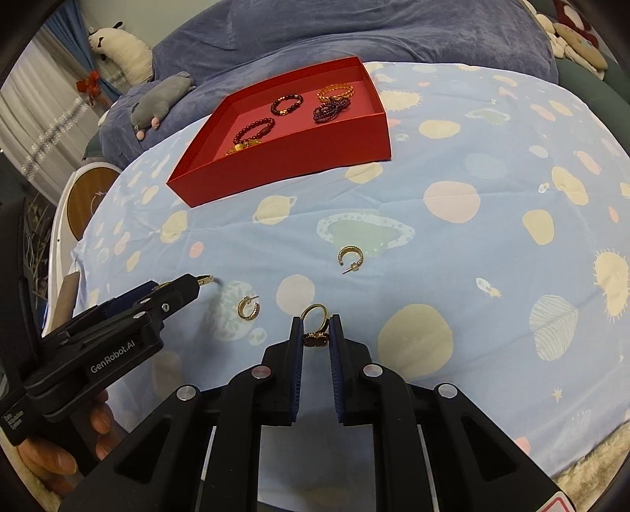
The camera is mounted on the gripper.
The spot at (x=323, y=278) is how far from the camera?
The depth is 17.1cm.

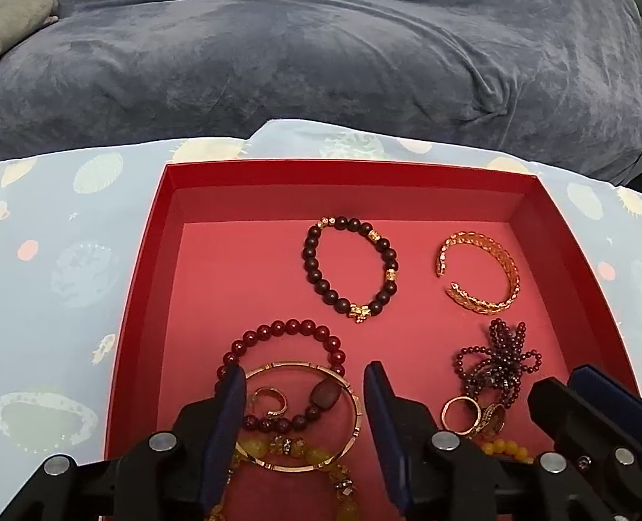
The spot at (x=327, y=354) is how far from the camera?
The depth is 18.4cm.

